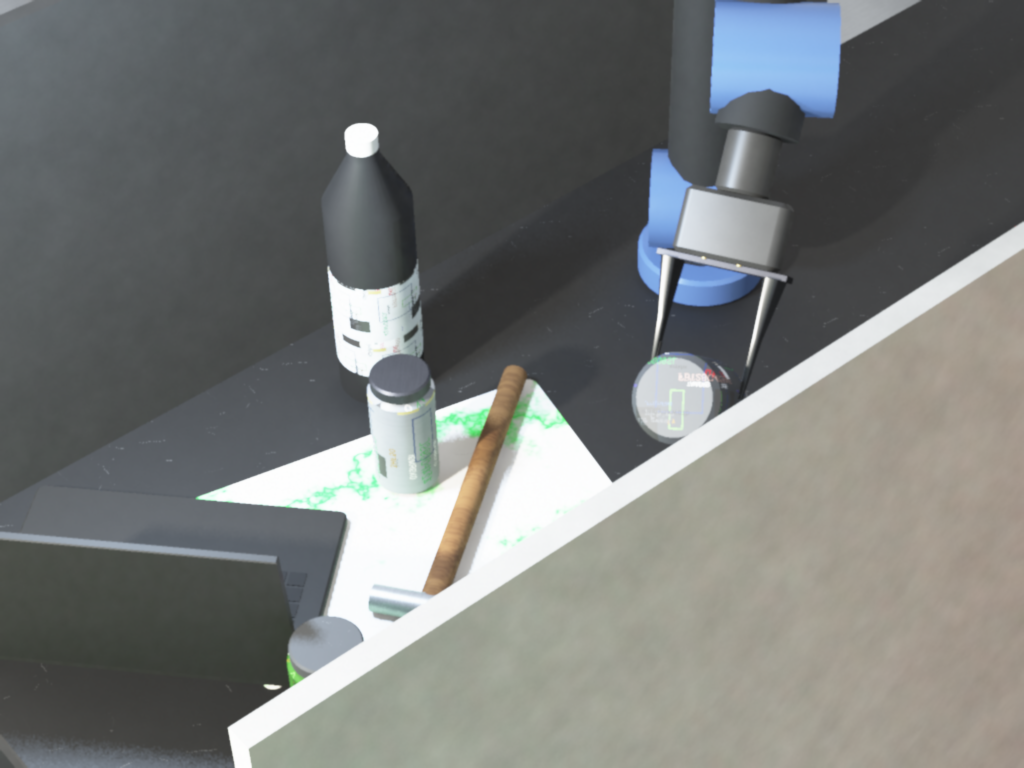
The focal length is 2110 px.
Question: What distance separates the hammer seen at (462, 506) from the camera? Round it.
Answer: The depth is 2.0 meters.

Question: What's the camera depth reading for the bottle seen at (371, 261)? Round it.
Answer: Its depth is about 2.0 meters.

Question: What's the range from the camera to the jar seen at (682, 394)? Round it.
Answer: About 1.9 meters from the camera.

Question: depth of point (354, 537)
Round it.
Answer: 2.0 meters.

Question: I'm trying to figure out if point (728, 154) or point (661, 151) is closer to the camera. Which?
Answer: Going with point (728, 154).

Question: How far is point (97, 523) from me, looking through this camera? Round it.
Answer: Approximately 2.0 meters.

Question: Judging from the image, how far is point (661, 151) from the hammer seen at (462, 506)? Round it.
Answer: About 0.5 meters apart.

